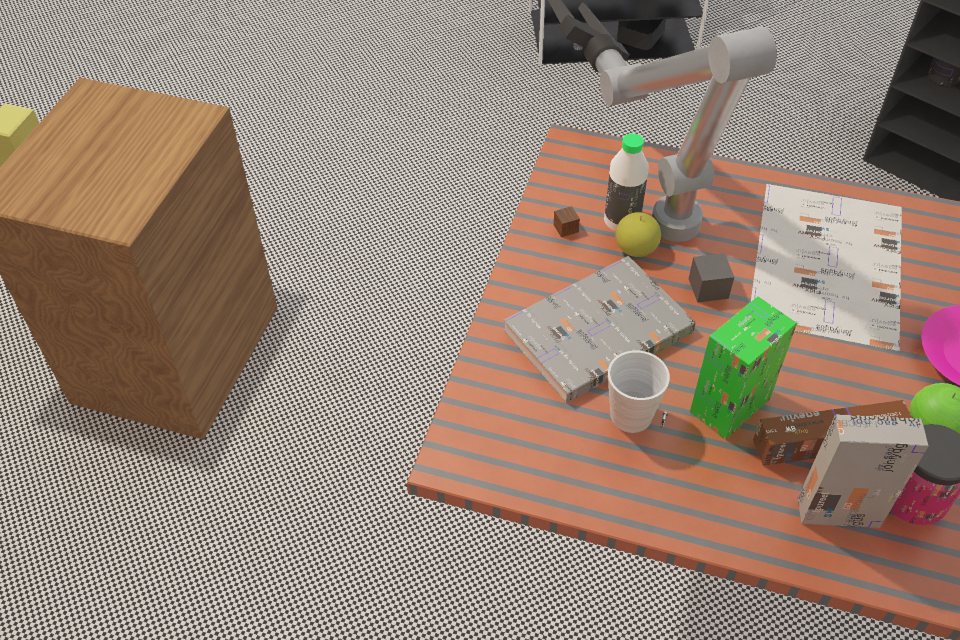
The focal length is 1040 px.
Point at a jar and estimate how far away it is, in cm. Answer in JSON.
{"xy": [932, 479], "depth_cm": 121.3}
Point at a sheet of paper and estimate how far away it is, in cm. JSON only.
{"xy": [831, 265], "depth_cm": 156.4}
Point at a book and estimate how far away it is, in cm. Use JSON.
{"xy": [597, 326], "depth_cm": 146.2}
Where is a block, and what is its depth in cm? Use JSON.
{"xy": [566, 221], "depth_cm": 158.6}
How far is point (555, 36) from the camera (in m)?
3.382
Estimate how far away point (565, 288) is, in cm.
150.8
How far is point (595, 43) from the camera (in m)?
1.735
